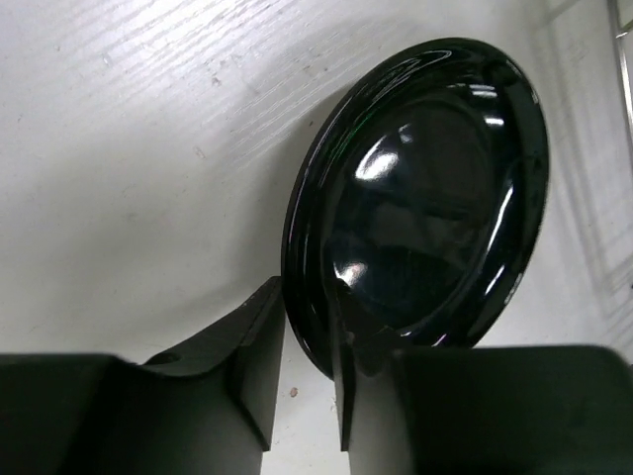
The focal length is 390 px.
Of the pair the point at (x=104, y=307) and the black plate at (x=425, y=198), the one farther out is the black plate at (x=425, y=198).
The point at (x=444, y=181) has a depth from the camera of 0.177 meters.
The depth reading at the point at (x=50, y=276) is 0.133 meters.
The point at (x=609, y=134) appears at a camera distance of 0.218 meters.
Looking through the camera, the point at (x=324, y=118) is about 0.153 meters away.
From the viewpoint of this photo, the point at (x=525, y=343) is 0.246 meters away.
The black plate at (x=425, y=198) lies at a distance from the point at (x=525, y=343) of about 0.138 meters.
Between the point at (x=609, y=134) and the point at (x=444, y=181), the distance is 0.120 meters.
